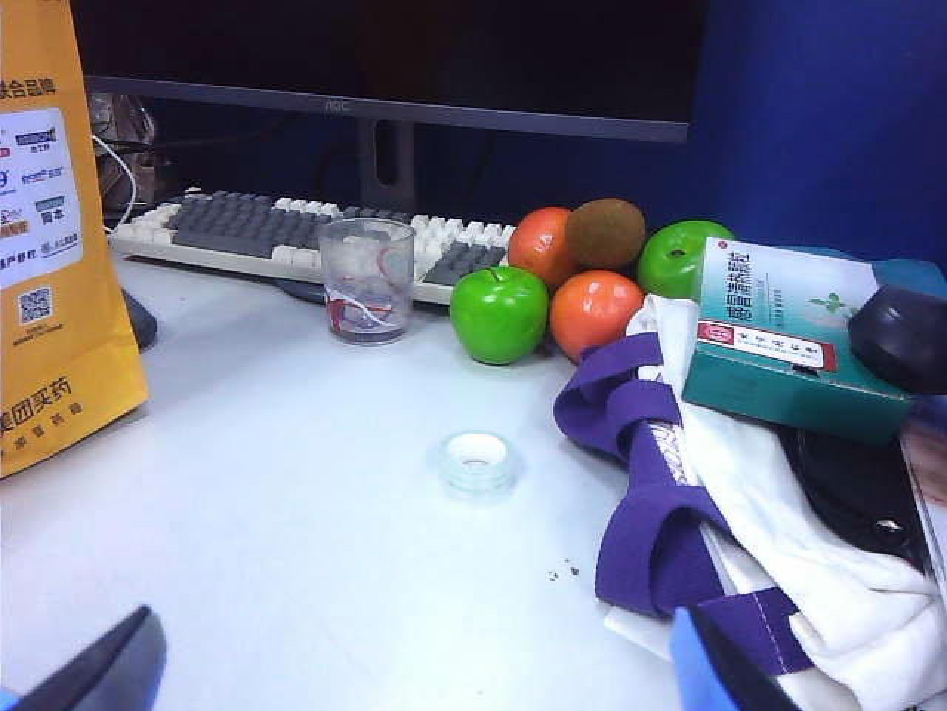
Query: how far is the bag located at x=70, y=366 away from the gripper tips
I need it in metres.
Result: Roughly 0.394 m.
